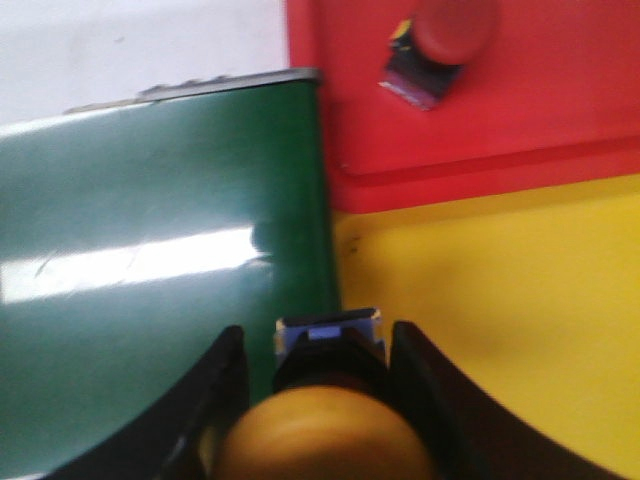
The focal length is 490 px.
> how far the point at column 495, row 262 from the point at column 478, row 210
Report lengths in meters.
0.033 metres
> closest to cam between the point at column 143, row 418 and the point at column 478, row 210?
the point at column 143, row 418
> Find the distance between the point at column 495, row 262 and the camera. Report lengths in meters.
0.290 metres
> Which is closer to where the photo was taken from, the point at column 217, row 342 or the point at column 486, row 174?
the point at column 217, row 342
> Need the farther of the point at column 355, row 464 and the point at column 426, row 51 from the camera.
the point at column 426, row 51
